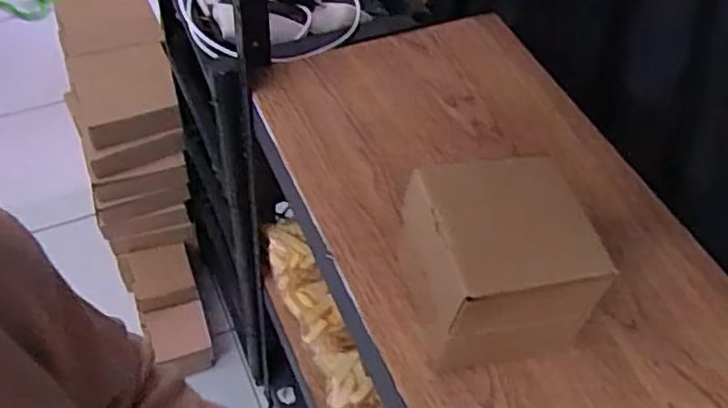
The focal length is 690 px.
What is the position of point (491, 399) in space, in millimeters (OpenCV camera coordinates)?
(92, 142, 503)

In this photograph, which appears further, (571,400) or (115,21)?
(115,21)

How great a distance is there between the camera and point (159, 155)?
113.9cm

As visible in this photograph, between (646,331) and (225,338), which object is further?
(225,338)

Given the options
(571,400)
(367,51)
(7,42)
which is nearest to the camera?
(571,400)

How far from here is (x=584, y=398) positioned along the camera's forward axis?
50.9 cm

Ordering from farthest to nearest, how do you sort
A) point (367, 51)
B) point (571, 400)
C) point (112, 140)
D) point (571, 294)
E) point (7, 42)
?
point (7, 42)
point (112, 140)
point (367, 51)
point (571, 400)
point (571, 294)

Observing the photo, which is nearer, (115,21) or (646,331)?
(646,331)

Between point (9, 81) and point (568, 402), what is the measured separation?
177.1 centimetres

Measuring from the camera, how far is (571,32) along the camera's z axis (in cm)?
91.5

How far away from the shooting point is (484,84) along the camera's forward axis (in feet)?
2.36

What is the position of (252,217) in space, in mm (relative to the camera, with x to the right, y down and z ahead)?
(-142, 17, 885)

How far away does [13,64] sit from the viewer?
1.83m

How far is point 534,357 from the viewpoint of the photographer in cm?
52.3

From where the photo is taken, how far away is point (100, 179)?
3.735ft

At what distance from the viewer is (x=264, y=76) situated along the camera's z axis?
68.1 cm

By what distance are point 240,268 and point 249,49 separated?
1.438ft

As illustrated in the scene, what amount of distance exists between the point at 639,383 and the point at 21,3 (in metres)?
1.84

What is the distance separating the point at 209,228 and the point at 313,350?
0.49 m

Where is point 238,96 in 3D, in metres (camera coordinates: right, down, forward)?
(-0.128, -0.110, 0.709)

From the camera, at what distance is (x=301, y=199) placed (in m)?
0.60

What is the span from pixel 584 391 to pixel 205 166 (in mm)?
762
